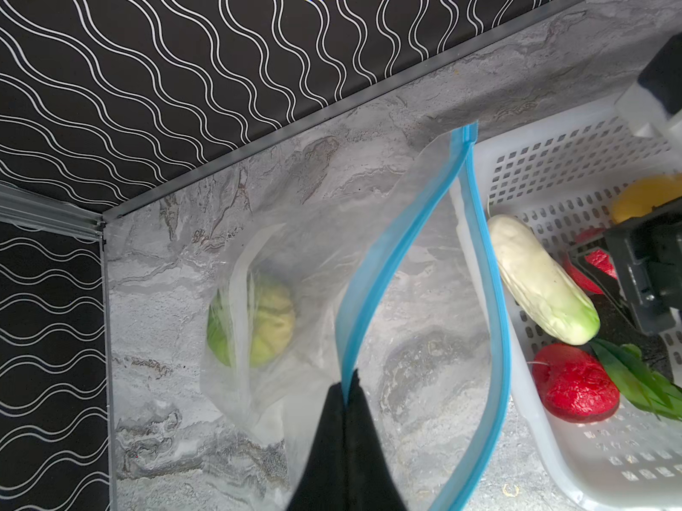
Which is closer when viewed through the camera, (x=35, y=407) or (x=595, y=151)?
(x=595, y=151)

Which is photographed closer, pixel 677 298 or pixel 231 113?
pixel 677 298

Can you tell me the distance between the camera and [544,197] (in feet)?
1.018

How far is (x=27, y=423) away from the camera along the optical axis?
0.394 m

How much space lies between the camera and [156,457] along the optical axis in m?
0.392

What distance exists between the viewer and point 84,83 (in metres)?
0.327

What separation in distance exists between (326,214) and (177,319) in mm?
256

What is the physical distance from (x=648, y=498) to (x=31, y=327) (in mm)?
676

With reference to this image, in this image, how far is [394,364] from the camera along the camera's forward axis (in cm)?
33.4

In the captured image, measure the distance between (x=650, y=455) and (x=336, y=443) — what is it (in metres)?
0.284

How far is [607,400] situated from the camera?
229mm

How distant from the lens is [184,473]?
378mm

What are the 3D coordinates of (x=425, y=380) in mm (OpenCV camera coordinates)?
(94, 128, 323)

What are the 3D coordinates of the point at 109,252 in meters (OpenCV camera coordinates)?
(-0.376, -0.006, 0.478)

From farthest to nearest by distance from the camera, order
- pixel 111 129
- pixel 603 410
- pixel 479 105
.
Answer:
pixel 111 129, pixel 479 105, pixel 603 410

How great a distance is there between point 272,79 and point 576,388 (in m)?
0.461

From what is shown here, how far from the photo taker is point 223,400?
38.2 centimetres
